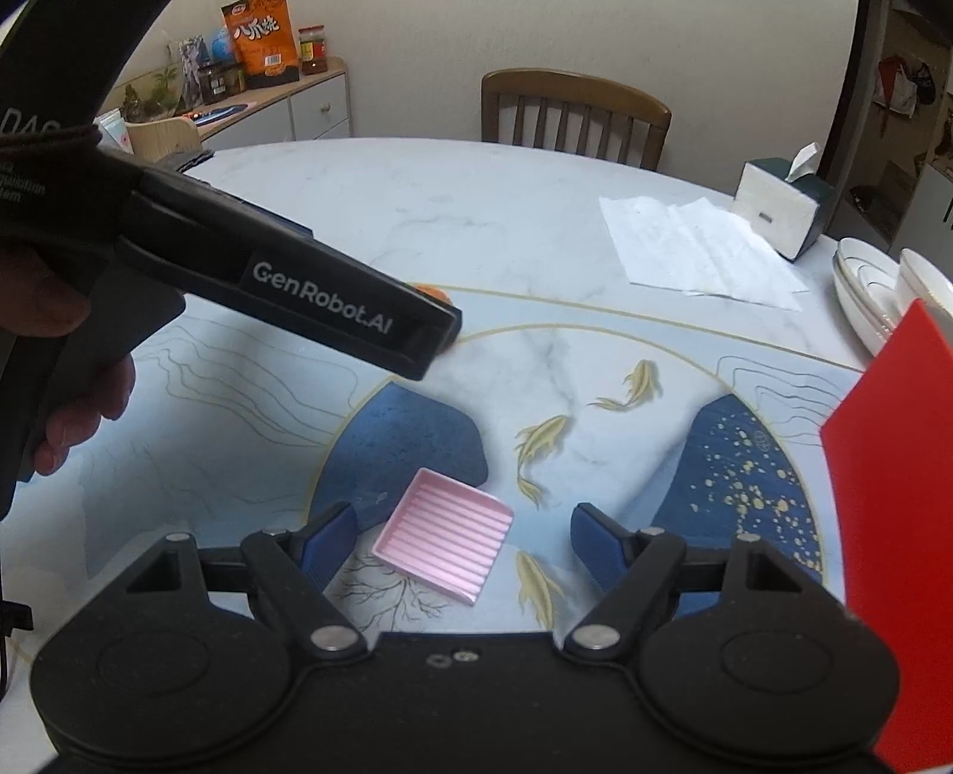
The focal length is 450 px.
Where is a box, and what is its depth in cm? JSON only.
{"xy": [789, 213], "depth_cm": 31.1}
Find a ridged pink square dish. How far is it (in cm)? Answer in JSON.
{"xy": [445, 533], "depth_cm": 17.0}
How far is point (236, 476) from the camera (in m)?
0.185
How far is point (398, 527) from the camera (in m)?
0.171
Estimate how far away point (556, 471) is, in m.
0.193
